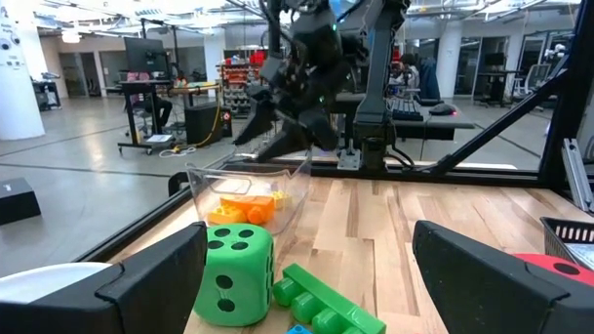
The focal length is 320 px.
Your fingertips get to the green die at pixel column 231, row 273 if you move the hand 2.4 in left, 5.1 in down and 6.0 in forward.
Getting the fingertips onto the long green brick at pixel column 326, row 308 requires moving 1.2 in right, 6.5 in down and 5.8 in forward.
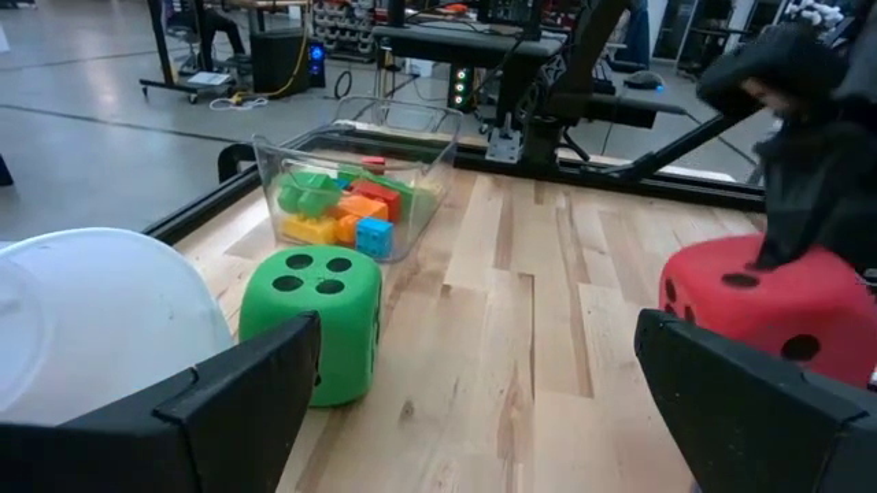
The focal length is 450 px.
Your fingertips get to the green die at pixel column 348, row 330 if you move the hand 2.6 in left, 3.0 in down and 5.1 in forward.
